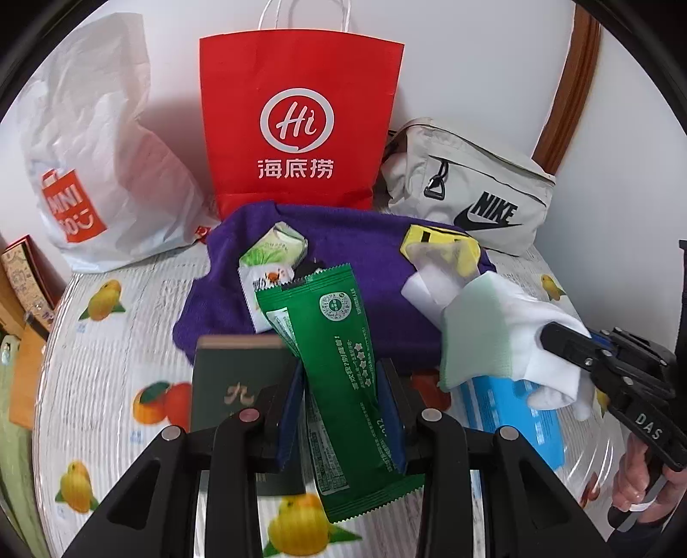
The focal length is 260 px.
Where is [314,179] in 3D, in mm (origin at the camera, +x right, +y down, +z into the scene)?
(-33, -155, 319)

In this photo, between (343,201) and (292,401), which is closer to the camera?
(292,401)

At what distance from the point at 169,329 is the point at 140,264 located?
5.05 inches

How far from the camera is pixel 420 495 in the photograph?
18.2 centimetres

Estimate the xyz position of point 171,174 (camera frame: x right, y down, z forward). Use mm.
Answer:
(-203, -150, 247)

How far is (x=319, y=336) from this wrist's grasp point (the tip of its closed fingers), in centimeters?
1.9

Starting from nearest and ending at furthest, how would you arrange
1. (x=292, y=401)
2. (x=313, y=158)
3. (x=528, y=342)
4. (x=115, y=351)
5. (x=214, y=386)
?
(x=292, y=401), (x=528, y=342), (x=214, y=386), (x=115, y=351), (x=313, y=158)

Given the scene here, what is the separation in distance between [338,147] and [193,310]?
0.808 ft

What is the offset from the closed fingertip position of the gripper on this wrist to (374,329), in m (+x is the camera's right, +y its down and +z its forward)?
(0.038, -0.001, 0.148)

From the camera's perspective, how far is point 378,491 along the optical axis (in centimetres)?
9.2

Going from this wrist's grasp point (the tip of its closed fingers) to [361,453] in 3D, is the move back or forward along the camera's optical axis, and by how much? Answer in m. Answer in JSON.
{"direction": "back", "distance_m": 0.029}

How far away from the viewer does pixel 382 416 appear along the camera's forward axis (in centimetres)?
9.9

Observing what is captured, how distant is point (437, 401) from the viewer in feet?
0.80

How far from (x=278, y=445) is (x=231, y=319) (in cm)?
18.9

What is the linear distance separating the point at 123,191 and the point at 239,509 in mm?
289

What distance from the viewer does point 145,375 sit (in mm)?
209

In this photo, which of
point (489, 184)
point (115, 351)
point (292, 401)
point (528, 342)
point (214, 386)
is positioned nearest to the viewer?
point (292, 401)

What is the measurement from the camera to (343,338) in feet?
0.41

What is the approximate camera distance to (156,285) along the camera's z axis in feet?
0.90

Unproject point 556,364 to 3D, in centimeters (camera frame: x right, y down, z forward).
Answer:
(13.2, 4.0, 11.6)

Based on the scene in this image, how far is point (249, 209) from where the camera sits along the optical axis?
32.4cm

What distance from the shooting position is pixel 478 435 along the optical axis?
0.227 ft

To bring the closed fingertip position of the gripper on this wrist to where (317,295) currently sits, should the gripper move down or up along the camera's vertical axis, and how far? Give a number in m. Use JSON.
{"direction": "up", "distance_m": 0.036}

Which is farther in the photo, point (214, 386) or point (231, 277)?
point (231, 277)

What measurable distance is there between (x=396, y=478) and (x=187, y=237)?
1.151 feet

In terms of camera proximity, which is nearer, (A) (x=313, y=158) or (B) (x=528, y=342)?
(B) (x=528, y=342)

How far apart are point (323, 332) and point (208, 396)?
4.06 inches
